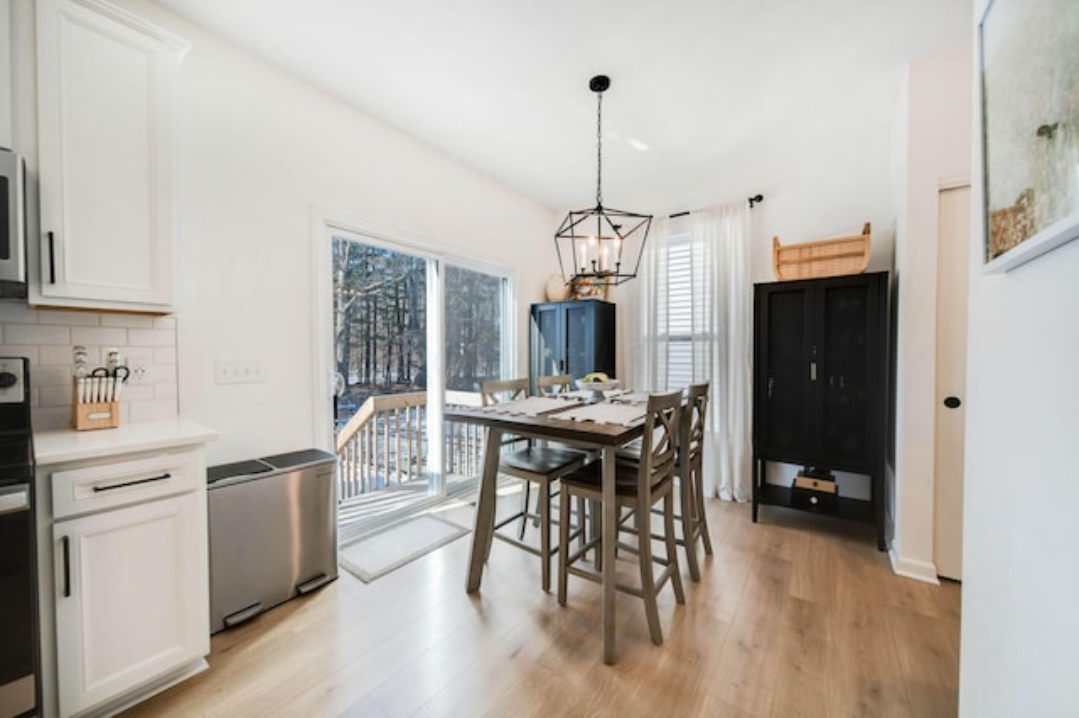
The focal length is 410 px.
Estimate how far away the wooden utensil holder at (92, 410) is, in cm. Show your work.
Edges: (71, 407), (119, 407)
Actual size ~ 19.6 cm
Size in the image = 119 - 71 = 48 px
Distance from the camera = focal length * actual size / size in the image = 410 * 19.6 / 48 = 167.4 cm
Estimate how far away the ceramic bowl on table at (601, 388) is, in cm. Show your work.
Edges: (577, 391), (623, 390)
Actual size ~ 31.4 cm
Size in the image = sqrt((623 - 577)**2 + (391 - 390)**2) = 46 px
Distance from the camera = focal length * actual size / size in the image = 410 * 31.4 / 46 = 279.9 cm
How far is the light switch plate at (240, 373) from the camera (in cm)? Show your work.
Edges: (214, 372), (267, 371)
Actual size ~ 28.2 cm
Size in the image = sqrt((267 - 214)**2 + (372 - 371)**2) = 53 px
Distance from the camera = focal length * actual size / size in the image = 410 * 28.2 / 53 = 218.2 cm
